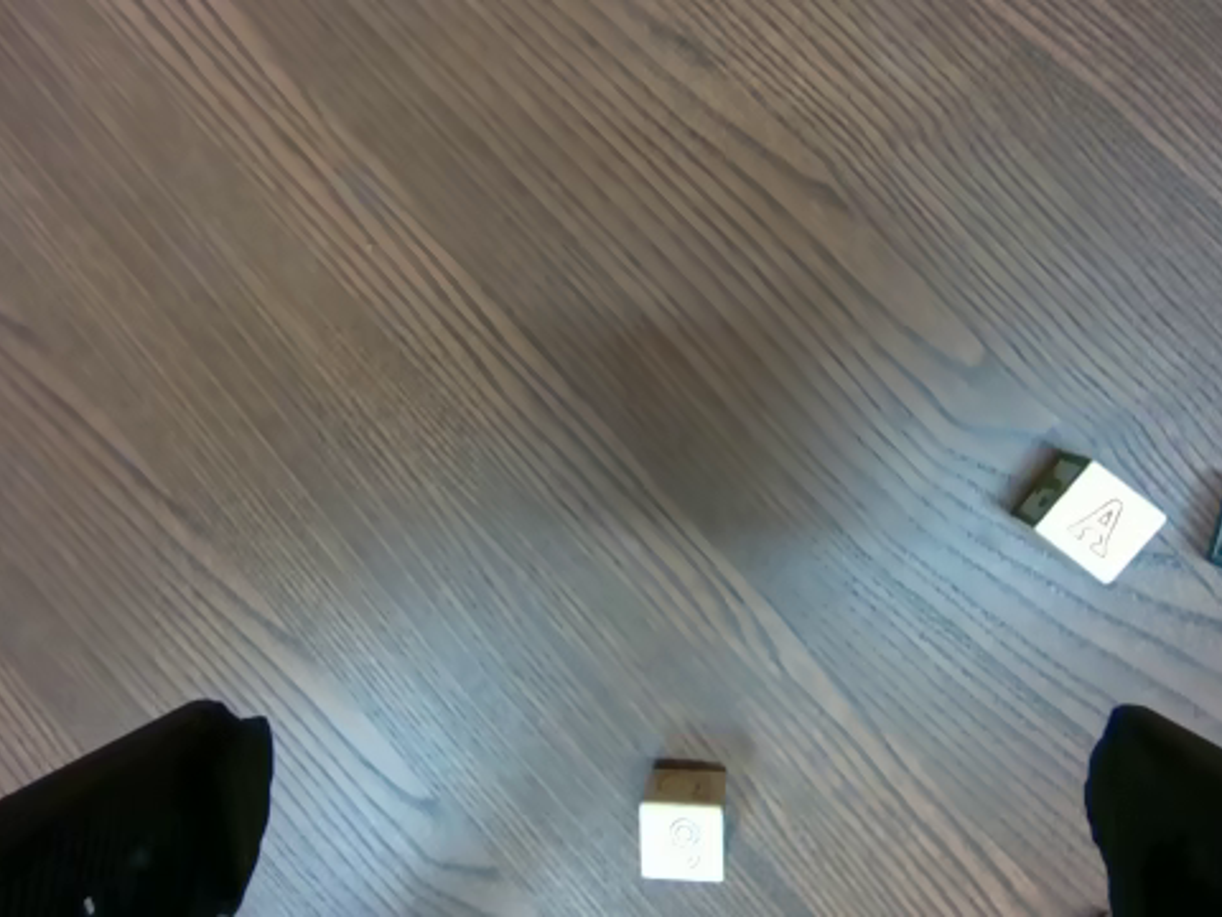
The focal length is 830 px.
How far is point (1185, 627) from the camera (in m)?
0.300
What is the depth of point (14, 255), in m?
0.358
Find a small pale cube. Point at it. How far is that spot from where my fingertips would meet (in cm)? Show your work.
Where the fingertips would meet: pixel (638, 755), depth: about 9.5 cm
Small pale cube: pixel (681, 811), depth: about 30.3 cm
Ahead = object depth - fingertip depth = 30.3 - 9.5 = 20.8 cm
Right of the fingertips: about 1.4 cm
Down from the fingertips: about 9.4 cm
Straight-line distance = sqrt(ahead^2 + right^2 + down^2) = sqrt(20.8^2 + 1.4^2 + 9.4^2) = 22.9 cm
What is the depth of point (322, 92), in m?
0.331
